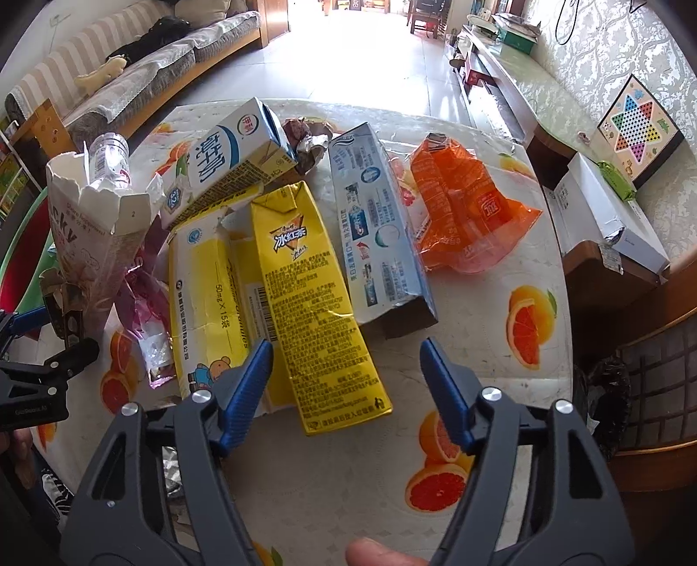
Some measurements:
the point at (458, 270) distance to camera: 18 cm
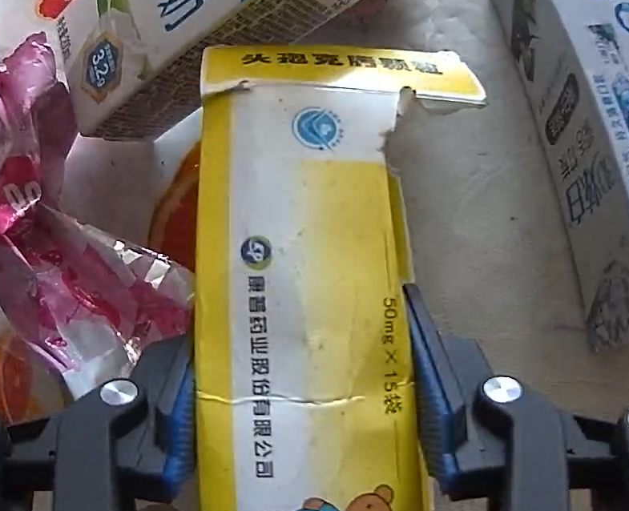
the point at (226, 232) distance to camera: 10 cm
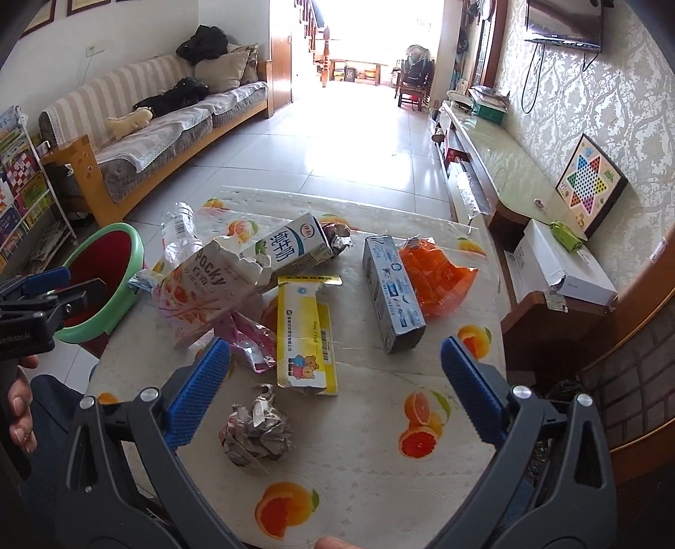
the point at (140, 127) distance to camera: 107 cm
